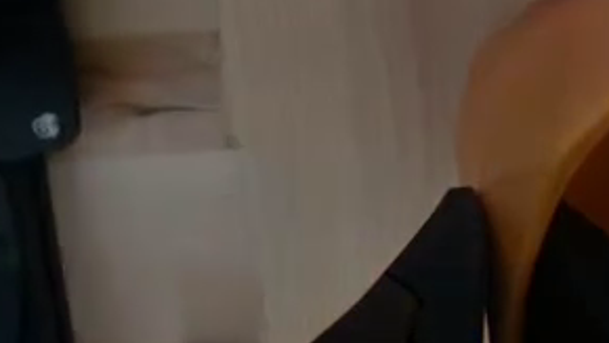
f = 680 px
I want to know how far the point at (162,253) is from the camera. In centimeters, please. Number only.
29.2

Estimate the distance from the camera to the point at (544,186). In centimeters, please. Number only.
8.2

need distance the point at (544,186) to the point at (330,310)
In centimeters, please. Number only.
16.7

